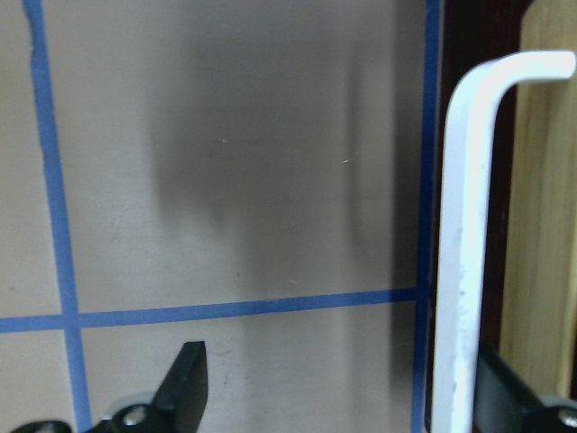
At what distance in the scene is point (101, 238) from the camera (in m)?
0.27

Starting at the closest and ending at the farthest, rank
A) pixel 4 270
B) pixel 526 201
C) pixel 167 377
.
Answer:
pixel 167 377 → pixel 526 201 → pixel 4 270

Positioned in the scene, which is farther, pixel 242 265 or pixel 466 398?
pixel 242 265

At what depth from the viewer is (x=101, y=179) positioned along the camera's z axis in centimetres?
26.0

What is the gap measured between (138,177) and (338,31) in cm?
15.7

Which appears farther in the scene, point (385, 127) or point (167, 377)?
point (385, 127)

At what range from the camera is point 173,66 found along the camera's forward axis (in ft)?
0.83

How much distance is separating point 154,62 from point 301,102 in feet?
0.30

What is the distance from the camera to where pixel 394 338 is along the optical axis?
12.79 inches

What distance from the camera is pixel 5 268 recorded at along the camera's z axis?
0.850 ft

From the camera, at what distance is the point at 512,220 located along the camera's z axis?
0.18 metres

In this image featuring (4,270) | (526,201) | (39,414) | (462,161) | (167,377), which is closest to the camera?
(167,377)

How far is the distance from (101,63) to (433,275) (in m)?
0.27

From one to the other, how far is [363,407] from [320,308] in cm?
9.4

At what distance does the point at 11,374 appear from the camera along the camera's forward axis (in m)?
0.27

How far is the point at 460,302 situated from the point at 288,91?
0.591 feet

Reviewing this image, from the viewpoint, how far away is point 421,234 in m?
0.31

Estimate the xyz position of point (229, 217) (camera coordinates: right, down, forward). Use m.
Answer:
(-0.044, 0.002, 0.281)

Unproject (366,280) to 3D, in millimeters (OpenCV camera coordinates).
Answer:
(51, 47, 308)

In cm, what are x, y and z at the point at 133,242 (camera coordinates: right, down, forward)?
(-10.4, 1.7, 27.2)

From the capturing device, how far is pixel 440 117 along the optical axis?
290 mm

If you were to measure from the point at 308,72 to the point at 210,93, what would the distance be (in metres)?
0.06
